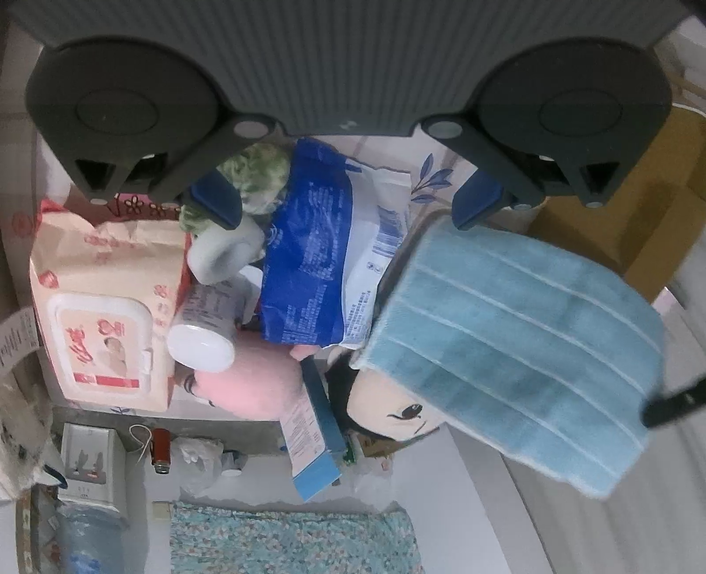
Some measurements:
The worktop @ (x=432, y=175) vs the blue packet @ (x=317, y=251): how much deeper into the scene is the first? 0.06 m.
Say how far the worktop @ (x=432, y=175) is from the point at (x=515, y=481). 1.66 m.
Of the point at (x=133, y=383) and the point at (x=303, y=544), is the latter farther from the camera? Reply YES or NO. YES.
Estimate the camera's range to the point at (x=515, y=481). 1.31 m.
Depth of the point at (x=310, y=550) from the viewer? 1.25 m.
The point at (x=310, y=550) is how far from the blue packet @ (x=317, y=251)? 1.63 m.
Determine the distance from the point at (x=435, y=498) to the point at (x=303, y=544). 0.70 m.
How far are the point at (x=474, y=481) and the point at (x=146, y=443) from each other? 1.49 m.
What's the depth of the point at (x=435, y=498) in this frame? 1.41 m.
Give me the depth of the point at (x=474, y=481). 1.23 m.
